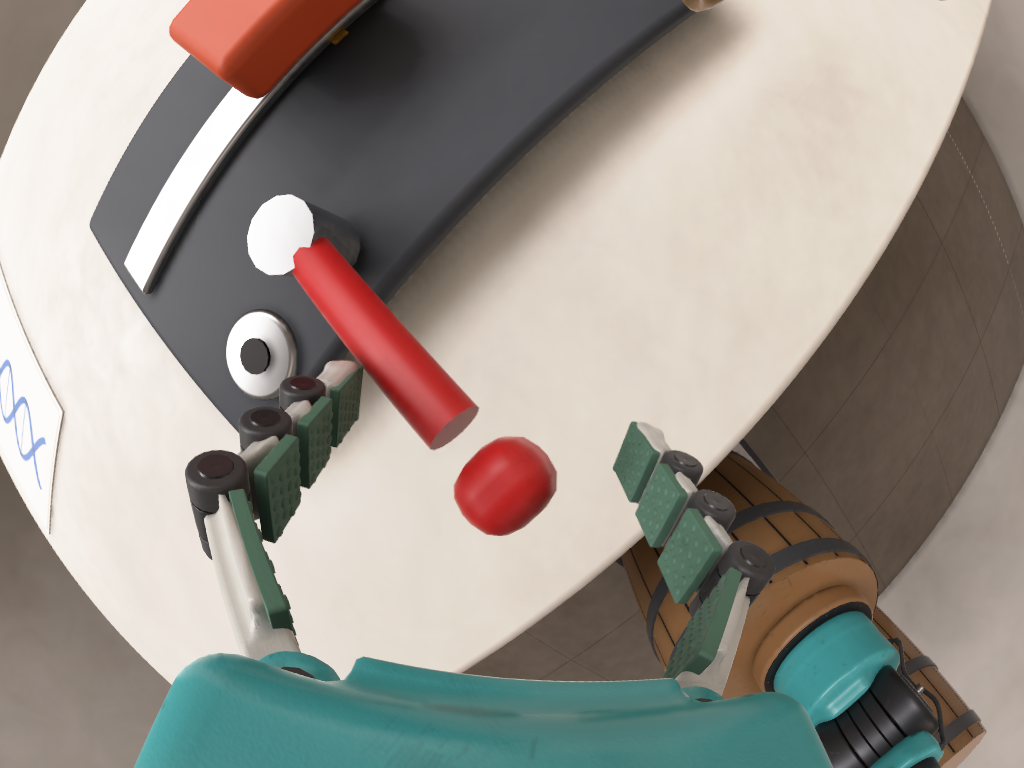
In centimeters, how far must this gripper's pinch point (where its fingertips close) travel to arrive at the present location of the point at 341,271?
8.6

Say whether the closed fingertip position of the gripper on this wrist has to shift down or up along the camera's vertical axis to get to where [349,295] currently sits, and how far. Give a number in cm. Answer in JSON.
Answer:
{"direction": "up", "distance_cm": 4.9}

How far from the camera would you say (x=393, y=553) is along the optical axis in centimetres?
28.8

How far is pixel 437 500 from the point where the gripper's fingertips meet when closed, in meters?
0.152

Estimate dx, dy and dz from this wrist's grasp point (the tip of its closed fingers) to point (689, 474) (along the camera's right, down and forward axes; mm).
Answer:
(64, 13, -22)

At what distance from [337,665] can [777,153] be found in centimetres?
57.0

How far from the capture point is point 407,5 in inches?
7.17

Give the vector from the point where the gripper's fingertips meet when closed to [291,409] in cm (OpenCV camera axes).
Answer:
(-5.6, -0.9, -4.2)

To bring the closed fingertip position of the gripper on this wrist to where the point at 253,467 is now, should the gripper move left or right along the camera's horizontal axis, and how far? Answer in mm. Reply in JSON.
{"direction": "left", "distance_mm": 55}

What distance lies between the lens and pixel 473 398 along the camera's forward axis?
0.265 metres

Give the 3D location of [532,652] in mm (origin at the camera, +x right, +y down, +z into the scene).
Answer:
(74, 968, 1304)

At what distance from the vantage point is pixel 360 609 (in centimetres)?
30.1

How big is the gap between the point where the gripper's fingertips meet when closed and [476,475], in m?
0.029

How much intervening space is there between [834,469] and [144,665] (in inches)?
138.91

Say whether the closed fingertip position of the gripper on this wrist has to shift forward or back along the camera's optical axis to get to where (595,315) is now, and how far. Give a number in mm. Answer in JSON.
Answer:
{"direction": "forward", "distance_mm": 104}

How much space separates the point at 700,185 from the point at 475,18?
0.582ft

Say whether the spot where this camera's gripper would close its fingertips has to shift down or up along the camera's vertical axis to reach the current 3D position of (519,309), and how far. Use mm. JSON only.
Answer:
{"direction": "up", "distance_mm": 62}

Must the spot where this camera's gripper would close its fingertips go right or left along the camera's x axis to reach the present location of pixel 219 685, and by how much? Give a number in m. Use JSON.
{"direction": "left", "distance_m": 0.023}

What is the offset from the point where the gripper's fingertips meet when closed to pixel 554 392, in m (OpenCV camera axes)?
(0.033, -0.011, 0.114)

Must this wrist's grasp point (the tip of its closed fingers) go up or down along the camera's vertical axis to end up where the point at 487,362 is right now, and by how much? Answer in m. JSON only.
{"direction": "up", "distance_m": 0.030}
